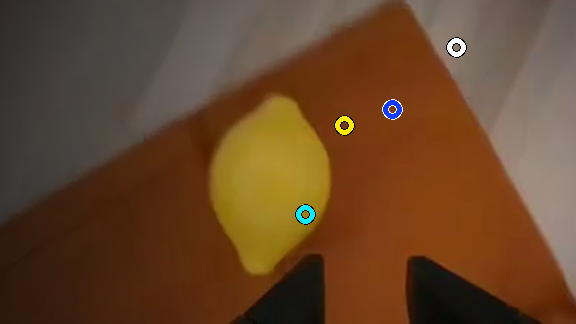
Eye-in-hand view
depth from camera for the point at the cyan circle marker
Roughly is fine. 16 centimeters.
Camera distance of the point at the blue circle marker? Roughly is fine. 20 centimeters.
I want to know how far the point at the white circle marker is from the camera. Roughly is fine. 21 centimeters.
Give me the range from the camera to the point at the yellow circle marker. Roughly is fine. 20 centimeters.
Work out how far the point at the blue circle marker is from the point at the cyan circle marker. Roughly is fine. 7 centimeters.
